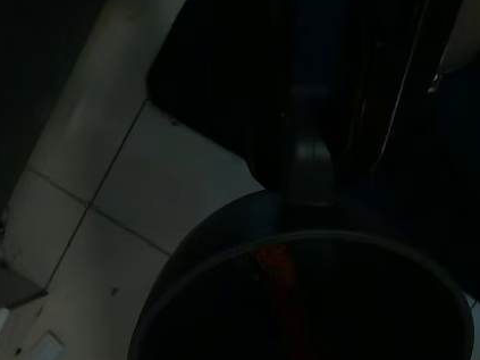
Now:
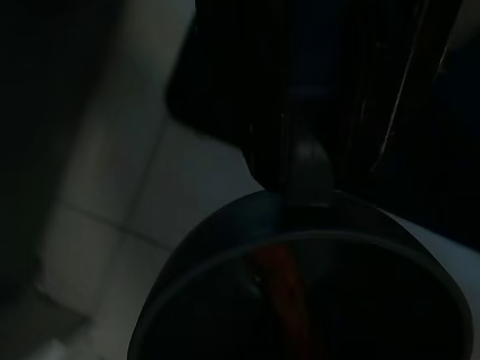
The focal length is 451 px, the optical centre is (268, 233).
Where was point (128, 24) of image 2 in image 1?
[119, 3]
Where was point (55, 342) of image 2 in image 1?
[3, 310]
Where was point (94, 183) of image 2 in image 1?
[66, 156]
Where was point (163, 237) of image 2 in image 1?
[127, 220]
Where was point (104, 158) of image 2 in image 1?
[79, 133]
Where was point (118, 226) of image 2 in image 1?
[84, 202]
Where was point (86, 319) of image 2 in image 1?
[43, 292]
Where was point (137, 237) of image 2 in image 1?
[102, 216]
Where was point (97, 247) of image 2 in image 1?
[60, 220]
